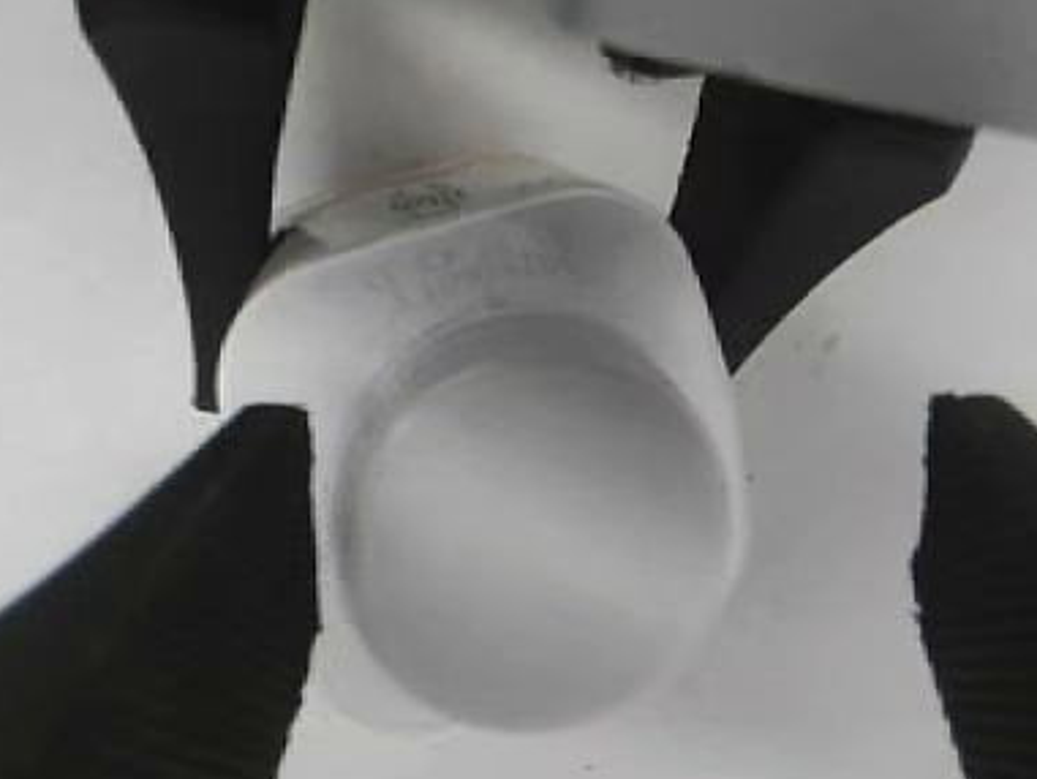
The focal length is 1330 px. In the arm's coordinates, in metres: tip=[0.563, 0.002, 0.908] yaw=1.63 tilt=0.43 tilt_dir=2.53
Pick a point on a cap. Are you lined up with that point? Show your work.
Cap: pixel (537, 524)
Where the gripper would land: (596, 475)
Offset right in the image ≈ -0.005 m
Offset up in the image ≈ -0.005 m
Image right, in the arm's axes = (cos(yaw), sin(yaw)) = (cos(1.63), sin(1.63)) = (-0.059, 0.998)
Image up, in the arm's axes = (-sin(yaw), cos(yaw)) = (-0.998, -0.059)
Move = offset right * image right + offset up * image up = -0.005 * (-0.059, 0.998) + (-0.005) * (-0.998, -0.059) = (0.005, -0.005) m
Goal = tip + move = (0.563, 0.002) + (0.005, -0.005) = (0.568, -0.003) m
Distance to move = sqrt(0.005^2 + (-0.005)^2) = 0.007 m
Lined up (within 0.02 m)? 0.007 < 0.02, so yes
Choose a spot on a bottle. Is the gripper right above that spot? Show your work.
Bottle: pixel (461, 276)
Where the gripper would land: (596, 475)
Offset right in the image ≈ -0.009 m
Offset up in the image ≈ 0.017 m
Image right, in the arm's axes = (cos(yaw), sin(yaw)) = (cos(1.63), sin(1.63)) = (-0.059, 0.998)
Image up, in the arm's axes = (-sin(yaw), cos(yaw)) = (-0.998, -0.059)
Move = offset right * image right + offset up * image up = -0.009 * (-0.059, 0.998) + 0.017 * (-0.998, -0.059) = (-0.016, -0.010) m
Goal = tip + move = (0.563, 0.002) + (-0.016, -0.010) = (0.547, -0.008) m
Distance to move = sqrt((-0.016)^2 + (-0.010)^2) = 0.019 m
Lined up (within 0.02 m)? 0.019 < 0.02, so yes
